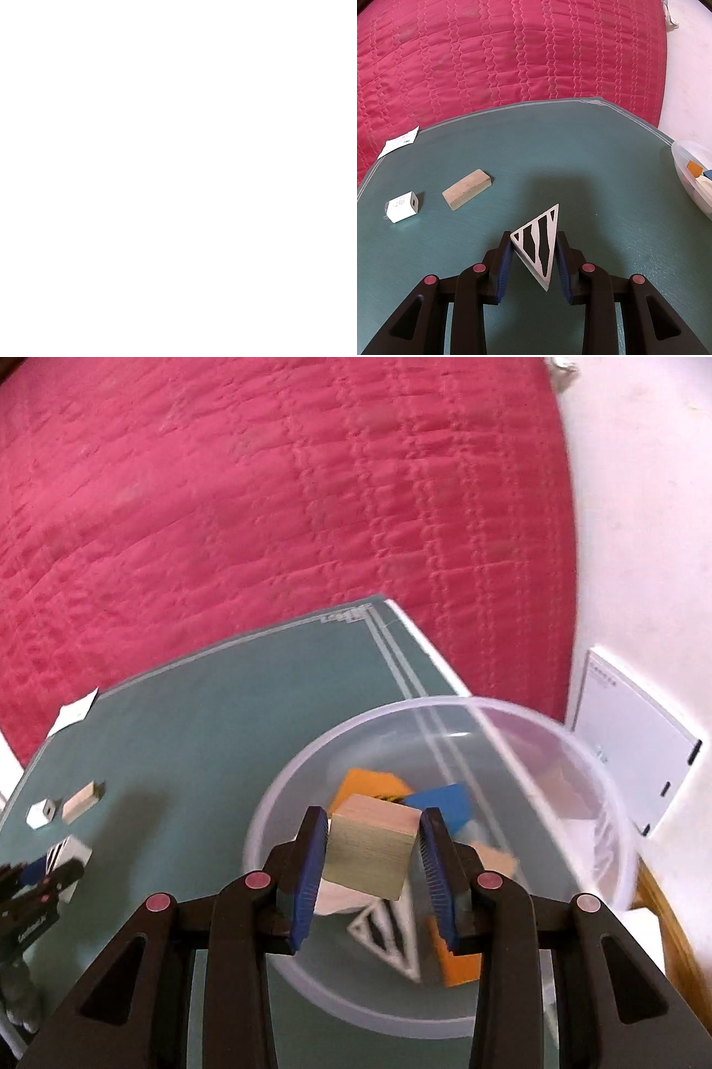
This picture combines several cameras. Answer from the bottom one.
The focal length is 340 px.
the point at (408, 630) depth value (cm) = 46
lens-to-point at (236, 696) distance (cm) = 41
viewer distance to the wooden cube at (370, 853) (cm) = 11
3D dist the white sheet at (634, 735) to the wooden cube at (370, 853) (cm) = 81
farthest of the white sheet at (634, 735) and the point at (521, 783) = white sheet at (634, 735)
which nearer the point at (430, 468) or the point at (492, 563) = point at (430, 468)
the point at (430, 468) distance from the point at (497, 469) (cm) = 15
